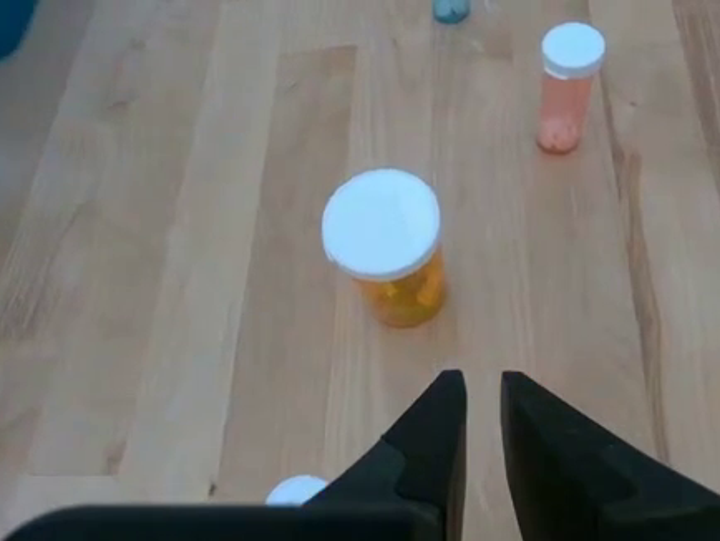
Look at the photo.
How wide is the small white cap @ (382, 209) where the fingers would close on it?
About 4.3 centimeters.
